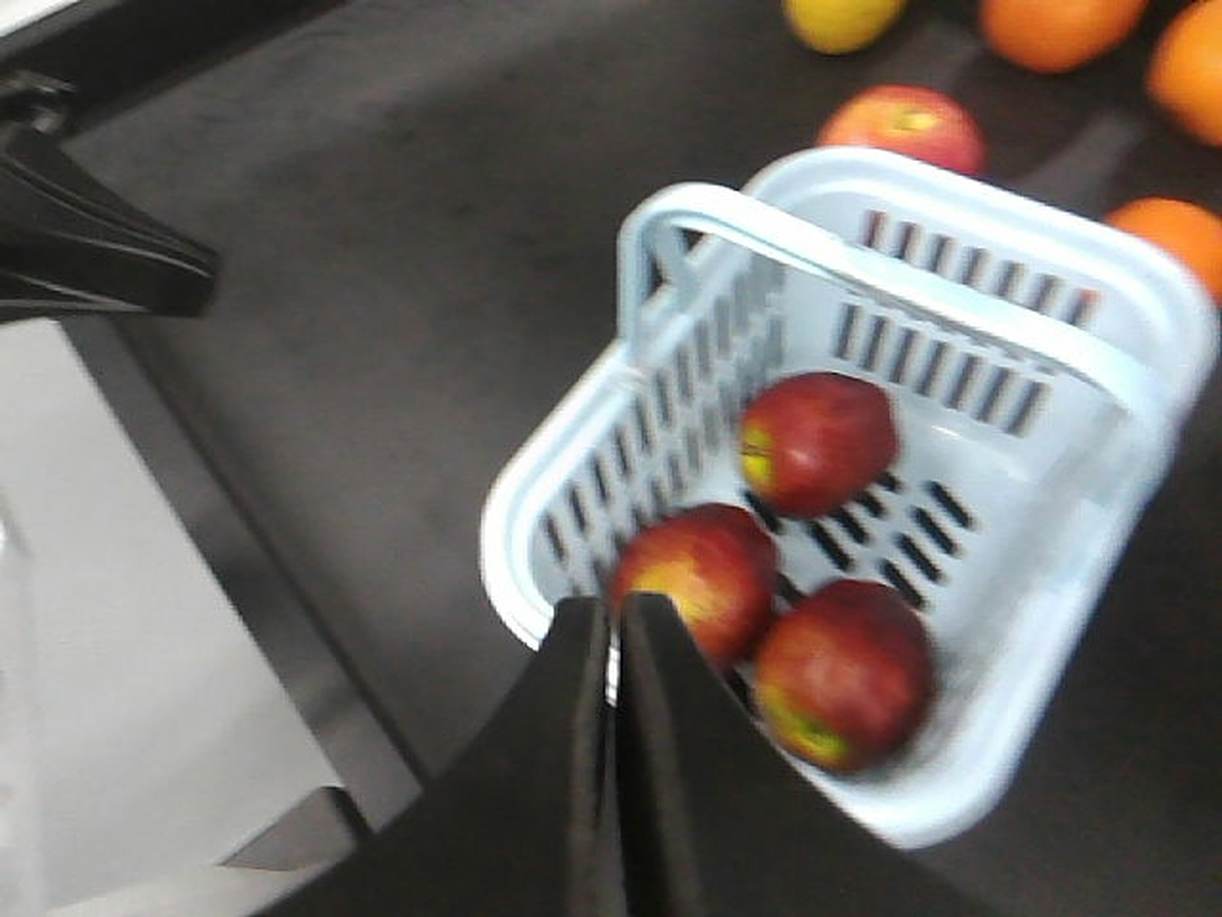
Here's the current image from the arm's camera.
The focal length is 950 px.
Looking at the apples, how wide is it? A rough figure will do. Reply in plain English.
It measures about 8 centimetres.
The apples is how far from the camera? A rough figure will do. Reply in plain English.
The apples sits about 45 centimetres away.
